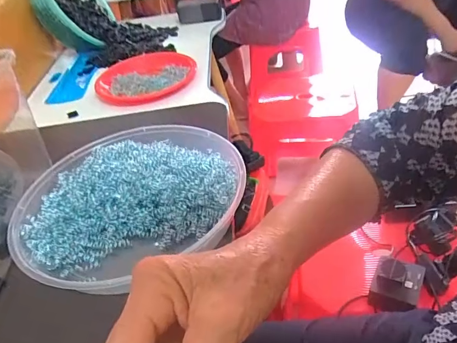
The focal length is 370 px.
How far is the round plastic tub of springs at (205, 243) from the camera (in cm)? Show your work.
Edge pixels: (15, 265), (239, 153)
Physical span ≈ 26.9 cm
Span in pixels = √((239 − 15)² + (265 − 153)²) = 250 px
Depth = focal length × physical span ÷ span in pixels = 370 × 26.9 ÷ 250 = 39.8 cm
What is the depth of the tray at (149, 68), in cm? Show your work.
Edge pixels: (94, 89), (196, 67)
Physical span ≈ 24.7 cm
Span in pixels = √((196 − 94)² + (89 − 67)²) = 104 px
Depth = focal length × physical span ÷ span in pixels = 370 × 24.7 ÷ 104 = 87.9 cm
